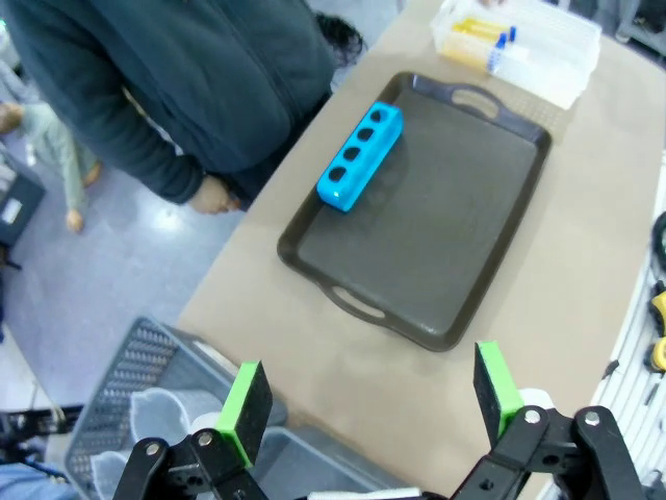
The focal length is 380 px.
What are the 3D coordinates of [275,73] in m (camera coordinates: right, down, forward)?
(-0.097, -0.296, 0.561)

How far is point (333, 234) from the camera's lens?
1.819ft

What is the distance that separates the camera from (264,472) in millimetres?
462

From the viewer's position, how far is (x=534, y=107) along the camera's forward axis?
558 mm

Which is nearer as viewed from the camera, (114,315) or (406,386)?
(406,386)

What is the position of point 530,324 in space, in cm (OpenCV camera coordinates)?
(26.7, 9.4, 46.5)

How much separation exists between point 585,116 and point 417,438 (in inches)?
23.47

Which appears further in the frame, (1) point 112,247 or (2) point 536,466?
(1) point 112,247

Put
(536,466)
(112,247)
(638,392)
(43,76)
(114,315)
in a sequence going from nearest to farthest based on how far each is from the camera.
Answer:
1. (536,466)
2. (43,76)
3. (638,392)
4. (114,315)
5. (112,247)

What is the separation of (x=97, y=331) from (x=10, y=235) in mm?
1234

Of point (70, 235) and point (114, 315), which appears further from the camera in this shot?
point (70, 235)

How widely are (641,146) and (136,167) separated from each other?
2.893 feet

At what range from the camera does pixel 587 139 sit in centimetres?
52.2

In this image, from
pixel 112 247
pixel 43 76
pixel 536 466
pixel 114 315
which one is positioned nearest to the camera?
pixel 536 466

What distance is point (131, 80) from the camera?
1.488 feet

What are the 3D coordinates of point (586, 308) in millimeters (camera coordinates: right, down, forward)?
(358, 75, 452)

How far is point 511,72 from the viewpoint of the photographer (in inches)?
21.75

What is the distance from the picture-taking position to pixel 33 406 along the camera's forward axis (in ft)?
5.150

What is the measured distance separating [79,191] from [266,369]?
1.966 metres

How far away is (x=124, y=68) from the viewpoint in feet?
1.409

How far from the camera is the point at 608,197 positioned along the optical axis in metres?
0.488

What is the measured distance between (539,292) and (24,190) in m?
2.812

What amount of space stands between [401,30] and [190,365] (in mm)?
728
